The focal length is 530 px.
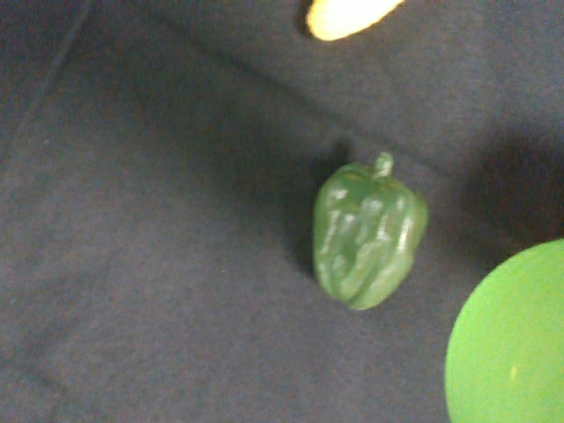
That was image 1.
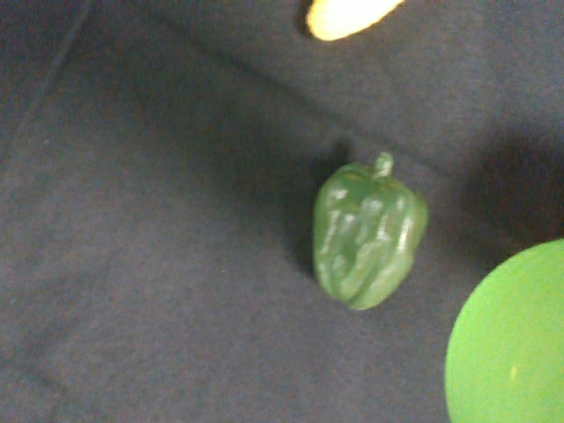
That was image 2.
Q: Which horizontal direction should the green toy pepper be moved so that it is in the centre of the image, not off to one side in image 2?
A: left
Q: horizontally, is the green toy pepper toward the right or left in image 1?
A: right
